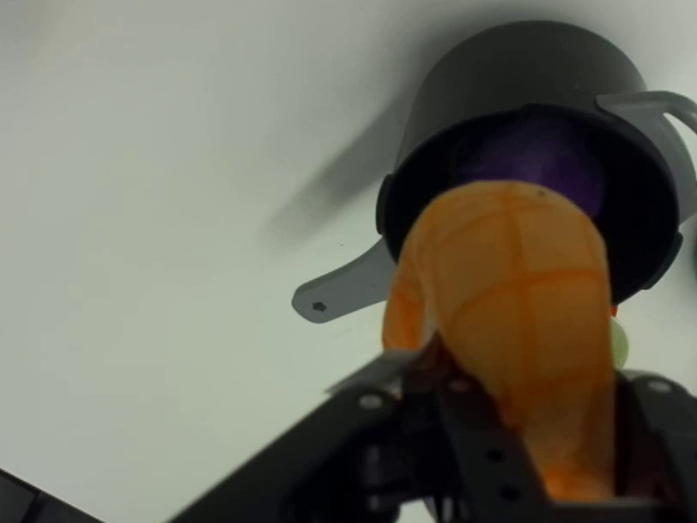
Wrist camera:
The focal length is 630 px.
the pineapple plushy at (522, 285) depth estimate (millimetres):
134
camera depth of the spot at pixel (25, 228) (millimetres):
418
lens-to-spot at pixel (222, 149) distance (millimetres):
354
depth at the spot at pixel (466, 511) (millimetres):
88
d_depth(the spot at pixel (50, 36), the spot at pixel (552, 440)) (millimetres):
206
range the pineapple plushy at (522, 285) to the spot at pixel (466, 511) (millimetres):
59
